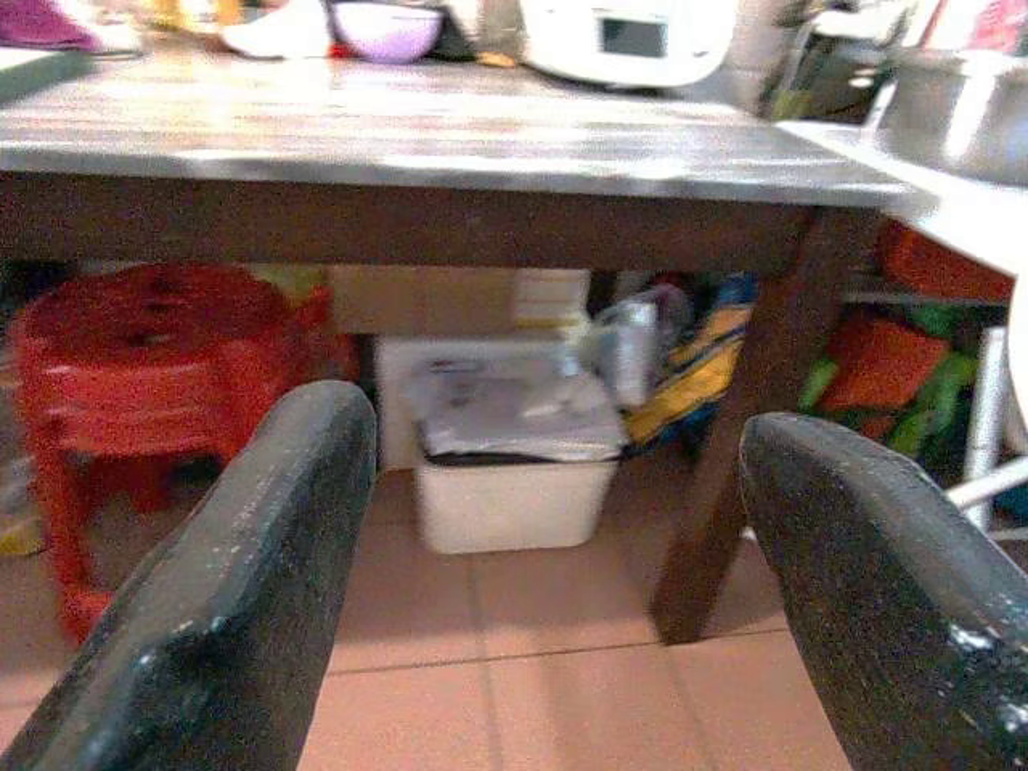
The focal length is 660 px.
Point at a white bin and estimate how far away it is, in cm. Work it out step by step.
Pixel: (526, 505)
Endpoints: (419, 504), (599, 507)
Span in pixels = sqrt((599 - 419)**2 + (507 - 504)**2) = 180 px
Physical span ~ 29.1 cm
Distance from the camera = focal length * physical span / span in pixels = 660 * 29.1 / 180 = 106.7 cm
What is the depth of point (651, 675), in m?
0.957
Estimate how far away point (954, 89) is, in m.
0.651
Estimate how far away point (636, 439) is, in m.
1.175
